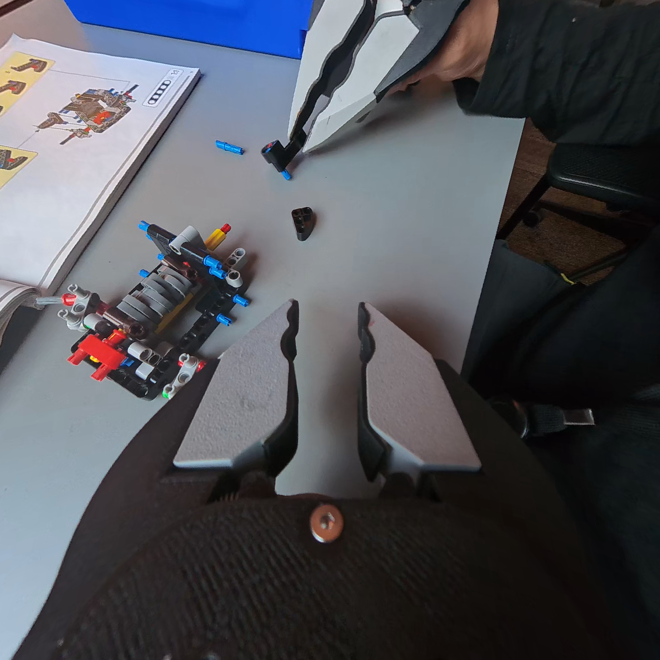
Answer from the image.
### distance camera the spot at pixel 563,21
The depth is 8.5 inches.

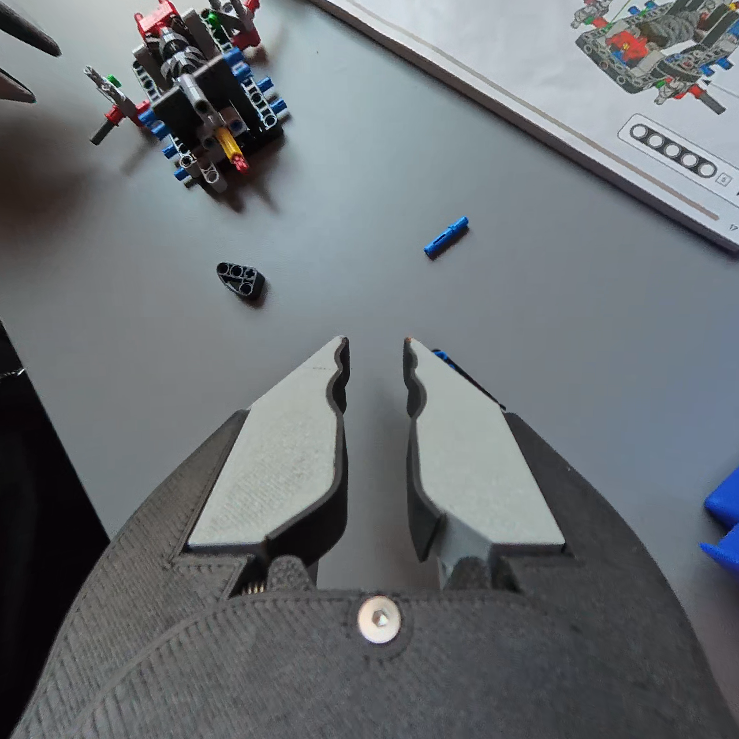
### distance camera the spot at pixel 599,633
The depth is 2.0 inches.

